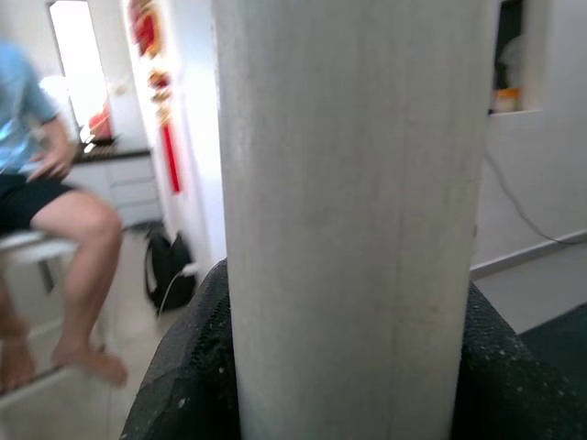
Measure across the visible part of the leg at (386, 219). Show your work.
Real size ~ 3.8 cm
Opposite edges: (226, 219), (475, 219)
Size in pixels = 475 - 226 = 249 px
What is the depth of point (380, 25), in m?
0.047
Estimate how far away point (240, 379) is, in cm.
5.8
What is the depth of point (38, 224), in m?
0.949
